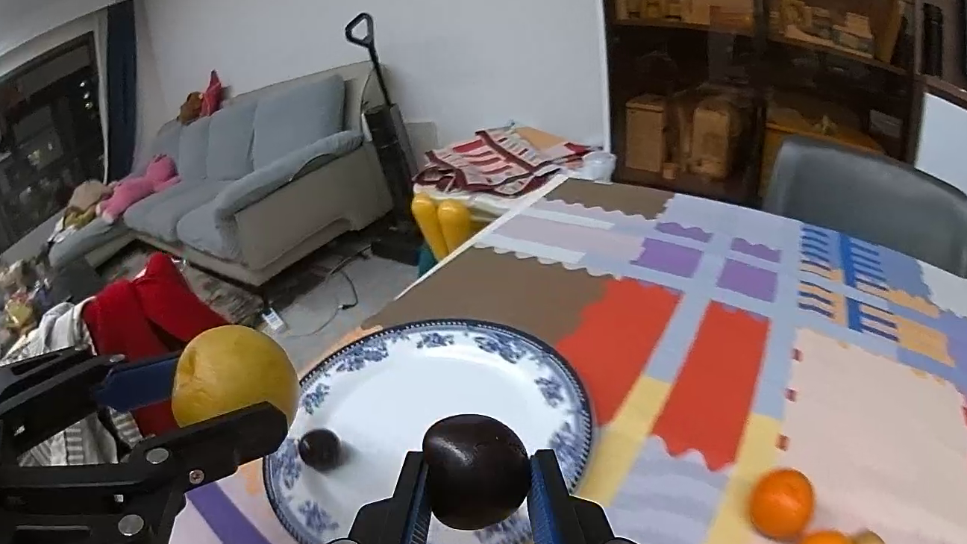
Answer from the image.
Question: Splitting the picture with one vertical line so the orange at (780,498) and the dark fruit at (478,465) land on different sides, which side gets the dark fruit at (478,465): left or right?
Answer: left

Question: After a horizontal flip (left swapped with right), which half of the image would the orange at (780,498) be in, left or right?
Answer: left

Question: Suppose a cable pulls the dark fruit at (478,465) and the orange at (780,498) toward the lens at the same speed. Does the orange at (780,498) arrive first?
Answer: no

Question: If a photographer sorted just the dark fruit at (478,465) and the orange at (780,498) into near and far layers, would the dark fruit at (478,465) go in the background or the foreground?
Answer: the foreground

